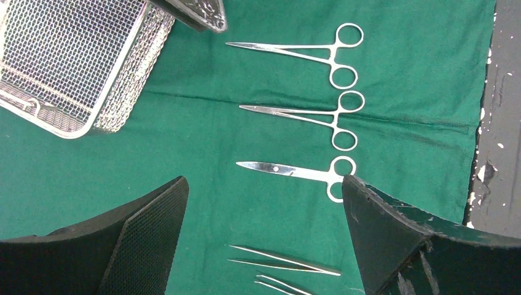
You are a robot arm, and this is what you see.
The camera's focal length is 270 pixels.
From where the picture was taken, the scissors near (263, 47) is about 312 mm away.
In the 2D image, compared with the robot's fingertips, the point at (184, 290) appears lower.
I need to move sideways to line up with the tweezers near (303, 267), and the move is 44 mm to the right.
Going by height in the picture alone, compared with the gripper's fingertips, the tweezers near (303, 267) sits lower.
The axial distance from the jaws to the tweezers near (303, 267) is 11 mm.
